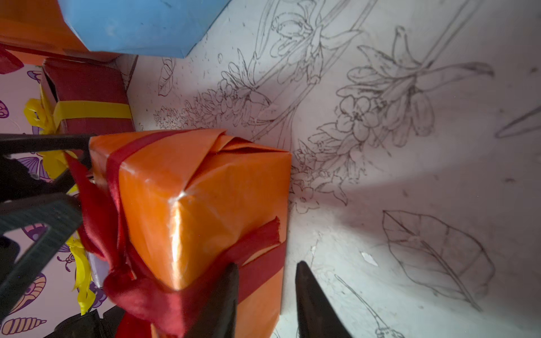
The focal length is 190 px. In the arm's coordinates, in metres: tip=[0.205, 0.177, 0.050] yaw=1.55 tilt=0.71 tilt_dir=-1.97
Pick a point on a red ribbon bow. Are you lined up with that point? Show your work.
Red ribbon bow: pixel (257, 234)
Spot straight below the gripper: (307, 233)
Gap right in the image ≈ -0.012 m
Gap up in the image ≈ 0.014 m
Image right, in the arm's axes = (cos(yaw), sin(yaw)) = (cos(1.55), sin(1.55)) = (0.021, 1.000)
Image up, in the arm's axes = (-sin(yaw), cos(yaw)) = (-1.000, 0.021)
Move = gap right · image right + gap up · image up = -0.012 · (0.021, 1.000) + 0.014 · (-1.000, 0.021) = (-0.014, -0.012) m
Target = tip + move = (0.205, 0.177) + (-0.014, -0.012) = (0.191, 0.165) m
Distance to move = √((-0.014)² + (-0.012)²) = 0.018 m
Lined up (within 0.02 m)? 0.018 < 0.02, so yes
